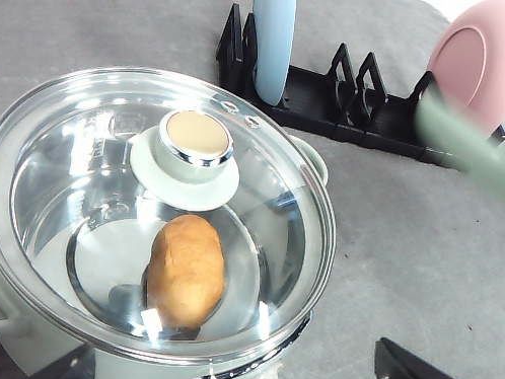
The potato at (186,268) is located 21.2 centimeters from the end effector's fingertips.
